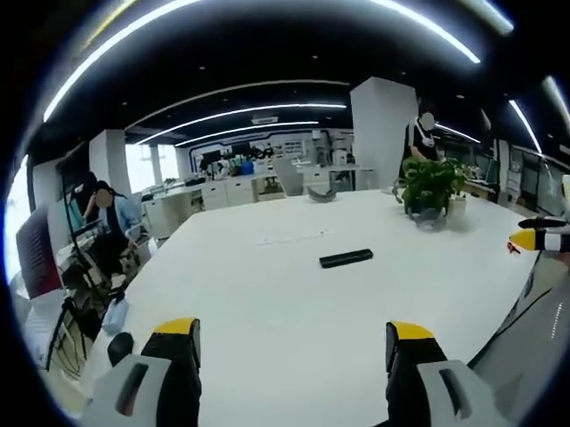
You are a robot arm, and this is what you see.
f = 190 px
[request] Looking at this photo, is the spot at pixel (411, 227) farther from the camera than the spot at pixel (392, 130)?
[reply] No
[request] Range to the spot at pixel (361, 138) (millimetres)? No need to be exact.
[reply] 2807mm
[request] If I'm looking through this camera, how far away is the spot at pixel (275, 212) (millimetres)? No need to be exact.
[reply] 979mm
[request] Camera-to-spot at pixel (335, 253) range (millimetres)? No need to be exact.
[reply] 546mm
[request] Check which of the spot at pixel (155, 103) and the spot at pixel (169, 274) is farther from the camera.
[reply] The spot at pixel (155, 103)
